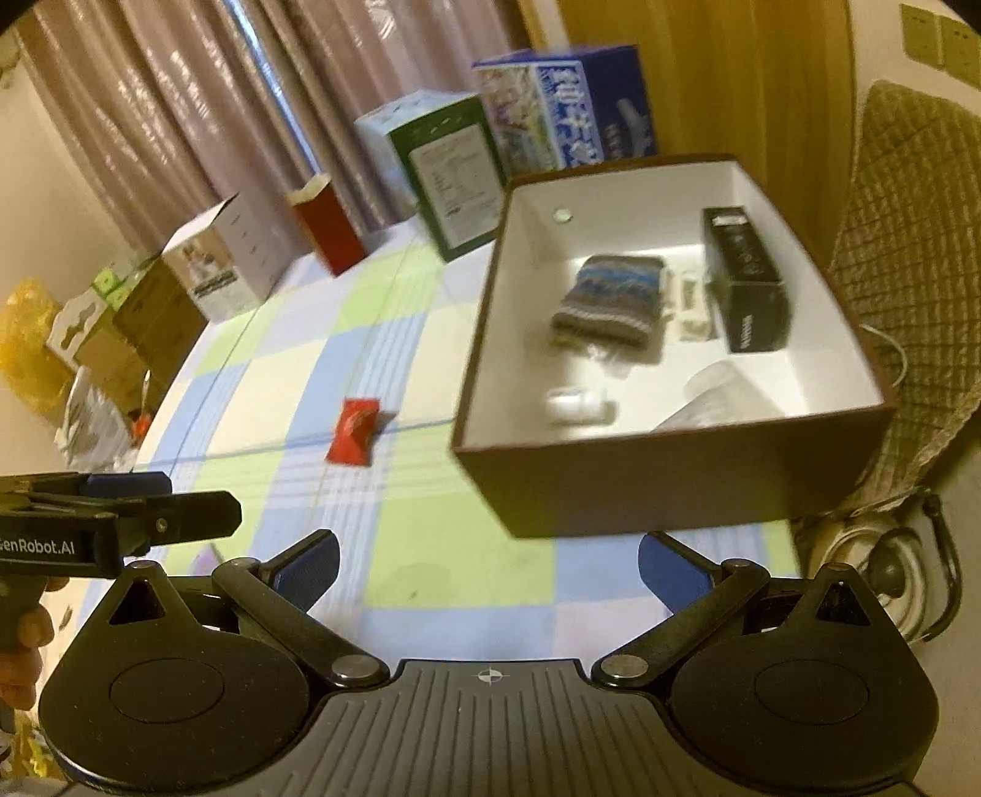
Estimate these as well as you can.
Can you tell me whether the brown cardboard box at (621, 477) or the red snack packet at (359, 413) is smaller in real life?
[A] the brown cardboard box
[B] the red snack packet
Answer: B
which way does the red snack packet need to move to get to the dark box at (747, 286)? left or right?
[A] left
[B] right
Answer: B
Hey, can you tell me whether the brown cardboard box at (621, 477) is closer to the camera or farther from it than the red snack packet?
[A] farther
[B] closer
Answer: B
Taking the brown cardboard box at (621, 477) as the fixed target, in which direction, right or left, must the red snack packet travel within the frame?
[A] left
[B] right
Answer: B
